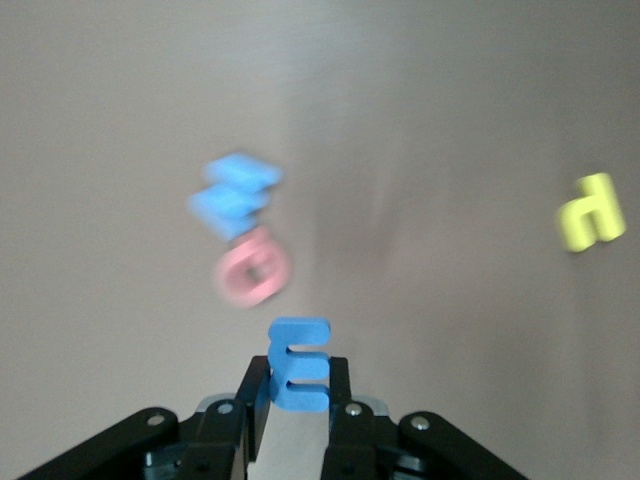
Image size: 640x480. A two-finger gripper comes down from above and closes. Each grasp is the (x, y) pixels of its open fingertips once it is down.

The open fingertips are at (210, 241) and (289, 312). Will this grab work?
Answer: Yes

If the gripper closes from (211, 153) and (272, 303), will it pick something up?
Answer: Yes

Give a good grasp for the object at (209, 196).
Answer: [[242, 145], [256, 305]]

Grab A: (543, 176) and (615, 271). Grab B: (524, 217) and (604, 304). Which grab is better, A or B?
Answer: A

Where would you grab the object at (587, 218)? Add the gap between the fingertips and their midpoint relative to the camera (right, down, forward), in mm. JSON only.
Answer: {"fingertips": [[538, 226], [628, 195]], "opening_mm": 46, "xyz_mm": [133, -17, 197]}

